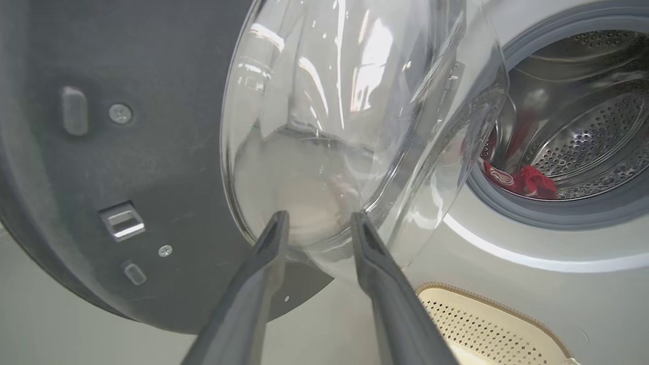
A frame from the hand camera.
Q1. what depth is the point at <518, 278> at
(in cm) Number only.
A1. 44.5

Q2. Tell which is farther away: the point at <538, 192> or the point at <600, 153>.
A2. point at <600, 153>

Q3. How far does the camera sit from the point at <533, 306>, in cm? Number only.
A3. 45.4

